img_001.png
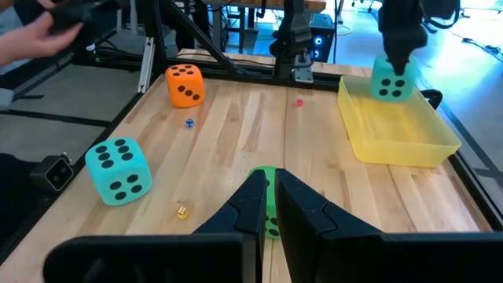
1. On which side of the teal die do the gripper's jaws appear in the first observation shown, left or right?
Right
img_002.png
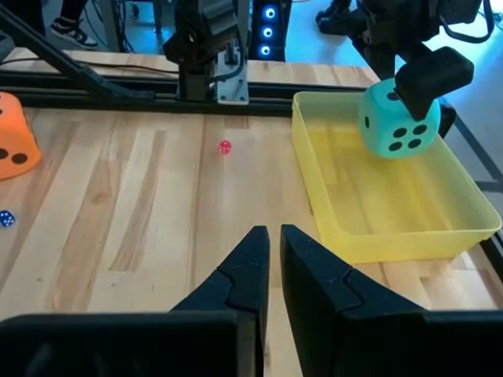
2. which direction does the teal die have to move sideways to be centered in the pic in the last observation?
Left
